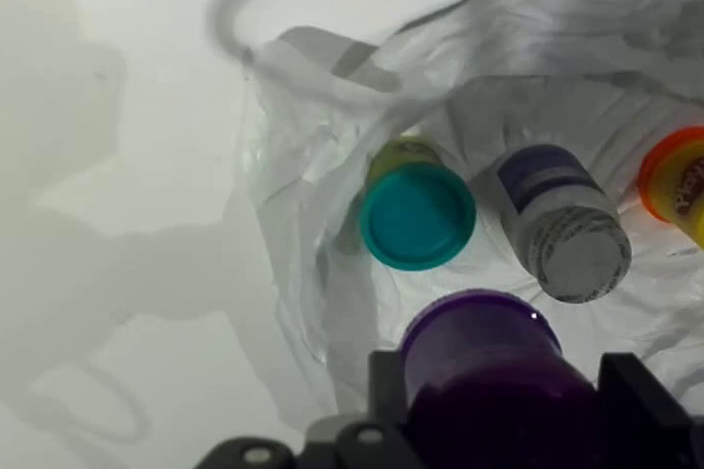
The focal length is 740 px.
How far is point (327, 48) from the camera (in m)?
0.33
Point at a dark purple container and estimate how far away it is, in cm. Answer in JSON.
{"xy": [503, 420], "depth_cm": 14.7}
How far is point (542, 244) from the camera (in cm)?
30.3
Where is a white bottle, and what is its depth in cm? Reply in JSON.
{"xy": [571, 243], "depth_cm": 29.8}
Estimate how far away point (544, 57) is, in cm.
30.3
